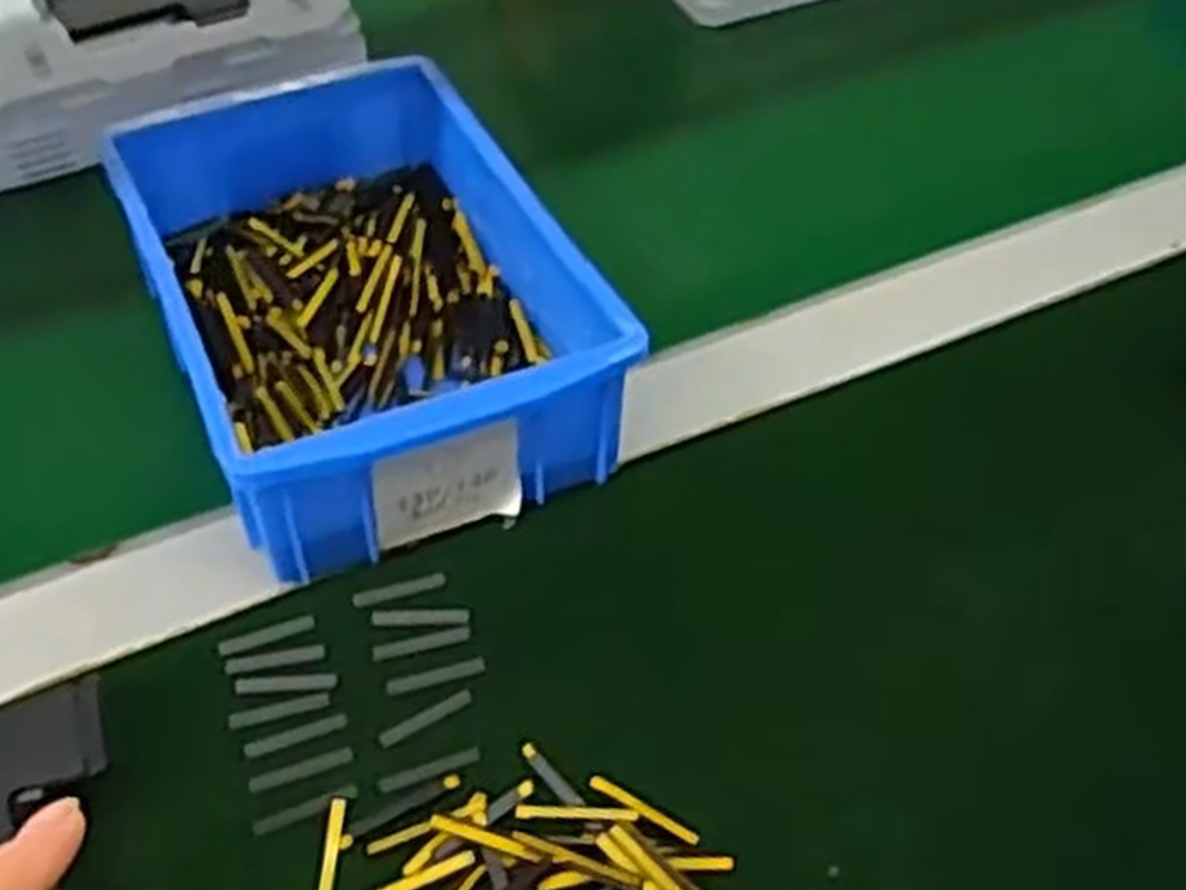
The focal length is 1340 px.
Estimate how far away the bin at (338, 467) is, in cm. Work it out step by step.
Edges: (208, 102), (376, 559)
Real size ≈ 17.4 cm
Apparent size = √((376 − 208)² + (559 − 102)²) = 487 px
Distance = focal length × real size ÷ apparent size = 1340 × 17.4 ÷ 487 = 47.9 cm
